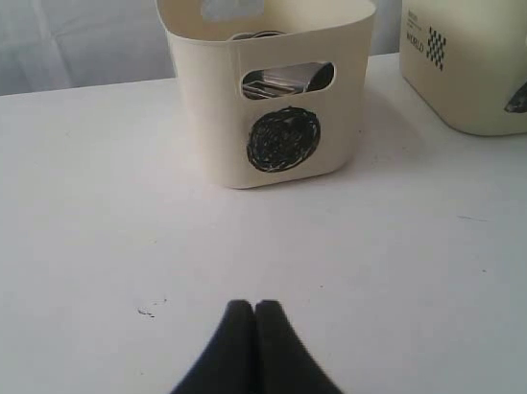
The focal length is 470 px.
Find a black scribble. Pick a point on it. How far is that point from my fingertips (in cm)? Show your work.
Where the fingertips would meet: at (253, 334), depth ≈ 12.0 cm
Black scribble: at (285, 136), depth ≈ 40.5 cm
Ahead = object depth − fingertip depth = 40.5 − 12.0 = 28.5 cm
Right of the fingertips ≈ 3.1 cm
Down from the fingertips ≈ -9.4 cm
Straight-line distance = √(ahead² + right² + down²) = √(28.5² + 3.1² + (-9.4)²) = 30.2 cm
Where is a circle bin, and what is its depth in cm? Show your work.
Position in the image: (253, 143)
Edges: (182, 93), (362, 93)
Size in the image = 362 − 182 = 180 px
True size ≈ 15.5 cm
Distance from the camera = focal length × true size / size in the image = 470 × 15.5 / 180 = 40.5 cm
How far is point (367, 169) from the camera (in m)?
0.461
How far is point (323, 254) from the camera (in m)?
0.364
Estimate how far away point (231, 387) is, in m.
0.078
